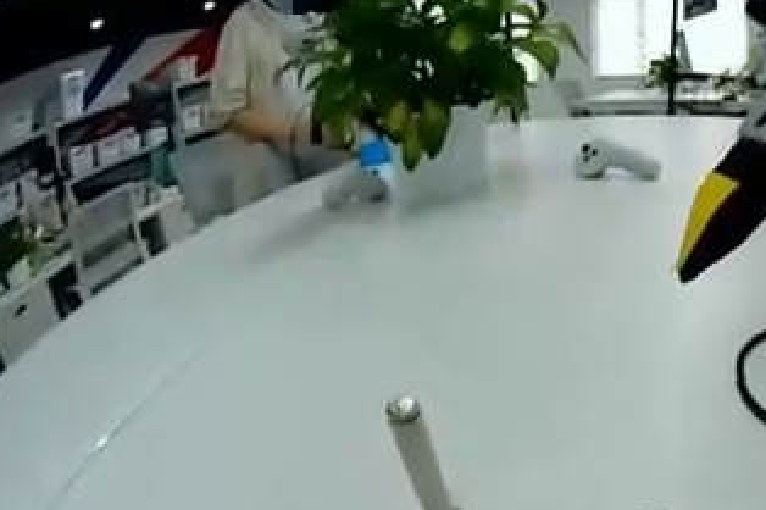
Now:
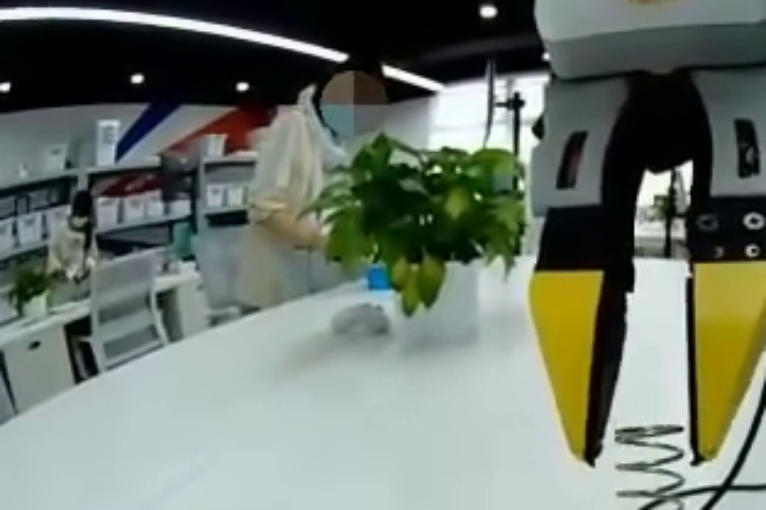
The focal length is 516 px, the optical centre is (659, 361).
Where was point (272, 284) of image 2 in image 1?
[257, 179]
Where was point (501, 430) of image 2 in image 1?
[537, 274]
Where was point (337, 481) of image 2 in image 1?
[339, 356]
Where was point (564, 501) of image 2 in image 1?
[638, 346]
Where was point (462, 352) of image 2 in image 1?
[473, 205]
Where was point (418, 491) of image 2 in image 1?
[444, 352]
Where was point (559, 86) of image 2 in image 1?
moved
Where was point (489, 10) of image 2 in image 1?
out of view
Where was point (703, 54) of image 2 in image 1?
moved
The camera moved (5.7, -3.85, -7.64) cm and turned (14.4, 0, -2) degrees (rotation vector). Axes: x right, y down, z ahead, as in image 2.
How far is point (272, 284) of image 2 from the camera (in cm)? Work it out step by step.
In image 1: (257, 179)
Lens distortion: too large to triangulate
Depth ≈ 116.9 cm
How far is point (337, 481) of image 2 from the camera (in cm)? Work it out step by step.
In image 1: (339, 356)
Lens distortion: too large to triangulate
Depth ≈ 36.1 cm
